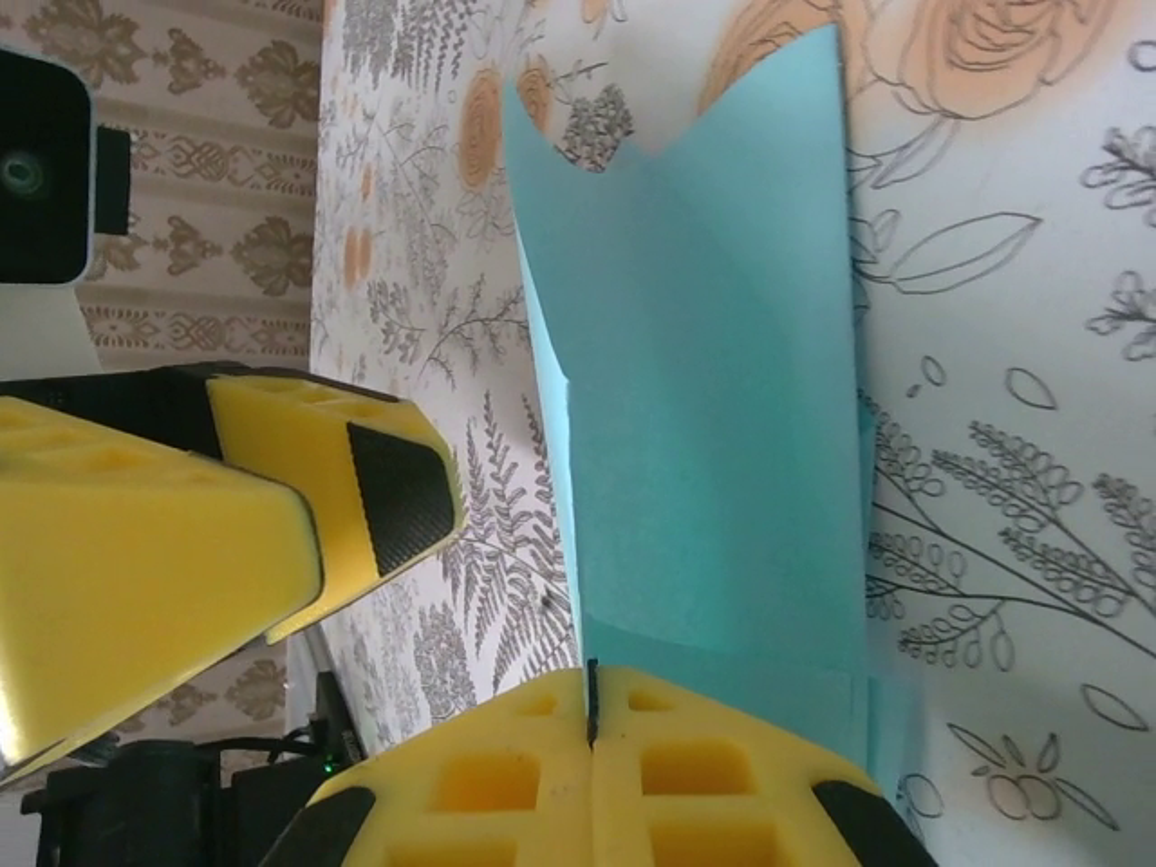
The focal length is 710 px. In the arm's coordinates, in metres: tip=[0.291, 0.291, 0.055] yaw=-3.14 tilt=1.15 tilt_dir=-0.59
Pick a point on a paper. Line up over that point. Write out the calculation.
Paper: at (696, 344)
Where the gripper would land: (815, 662)
Gap right in the image ≈ -0.023 m
Gap up in the image ≈ 0.056 m
Image right, in the arm's axes = (cos(yaw), sin(yaw)) = (cos(-3.14), sin(-3.14)) = (-1.000, -0.002)
Image up, in the arm's axes = (-sin(yaw), cos(yaw)) = (0.002, -1.000)
Move = gap right × image right + gap up × image up = -0.023 × (-1.000, -0.002) + 0.056 × (0.002, -1.000) = (0.023, -0.056) m
Target = tip + move = (0.291, 0.291) + (0.023, -0.056) = (0.314, 0.235) m
Distance to move = √(0.023² + (-0.056)²) = 0.061 m
Lined up already (within 0.02 m)? 0.061 ≥ 0.02, so no
